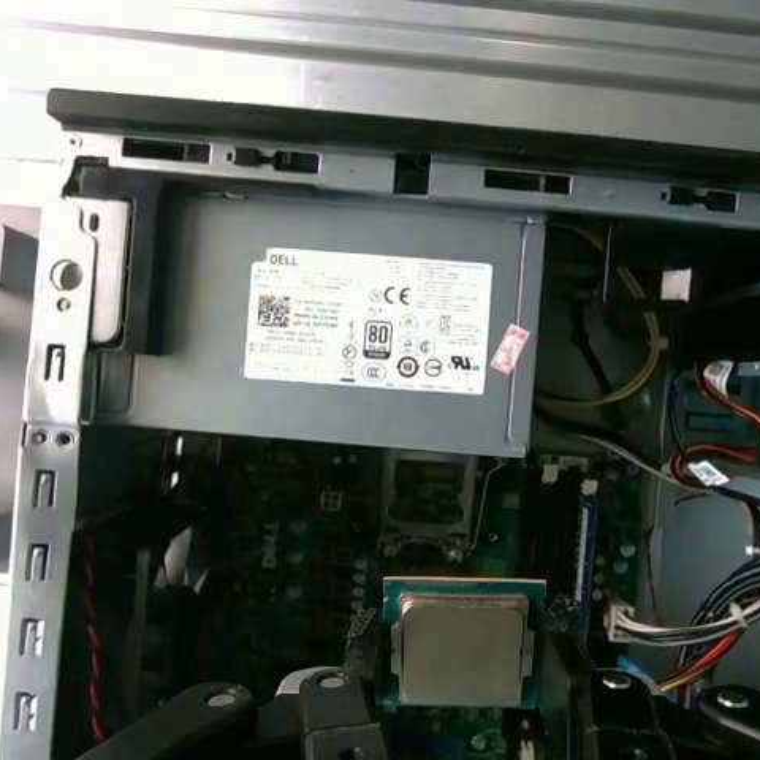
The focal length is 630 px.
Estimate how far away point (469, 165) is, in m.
0.194
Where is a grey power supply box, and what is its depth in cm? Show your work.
Location: (368, 323)
Endpoints: (170, 305), (529, 336)
Apparent size = sqrt((529 - 170)**2 + (336 - 305)**2) = 360 px
Actual size ~ 11.6 cm
Depth = focal length * actual size / apparent size = 630 * 11.6 / 360 = 20.3 cm
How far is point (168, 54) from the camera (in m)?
0.360
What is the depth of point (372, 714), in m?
0.097
